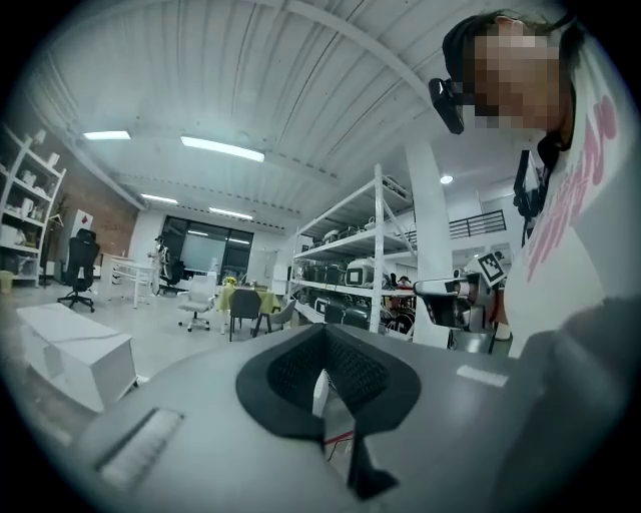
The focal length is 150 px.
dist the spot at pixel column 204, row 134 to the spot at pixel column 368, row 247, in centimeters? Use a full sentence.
distance from the spot at pixel column 204, row 134 to the spot at pixel column 368, row 247 is roughly 283.9 centimeters

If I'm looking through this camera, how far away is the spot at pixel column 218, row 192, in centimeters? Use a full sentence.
The spot at pixel column 218, row 192 is at a depth of 334.9 centimeters.

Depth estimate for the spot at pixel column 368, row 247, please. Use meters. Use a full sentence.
Relative to the camera, the spot at pixel column 368, row 247 sits at a depth of 1.509 meters.

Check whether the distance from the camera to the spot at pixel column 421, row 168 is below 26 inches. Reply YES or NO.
NO

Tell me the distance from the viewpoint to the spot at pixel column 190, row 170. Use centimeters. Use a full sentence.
The z-distance from the camera to the spot at pixel column 190, row 170 is 238.9 centimeters.

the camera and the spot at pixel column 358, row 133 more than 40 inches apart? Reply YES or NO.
YES

